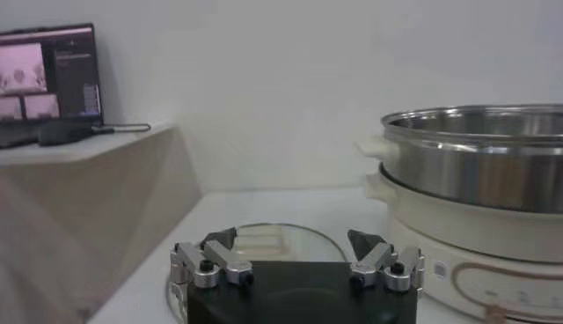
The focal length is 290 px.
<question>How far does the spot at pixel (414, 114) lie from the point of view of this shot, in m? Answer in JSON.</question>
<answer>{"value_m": 0.493}</answer>
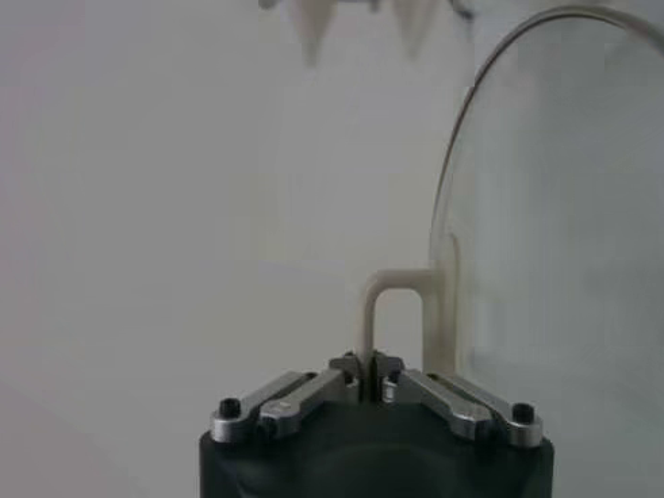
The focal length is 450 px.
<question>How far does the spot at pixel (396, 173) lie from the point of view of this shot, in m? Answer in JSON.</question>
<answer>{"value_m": 0.567}</answer>
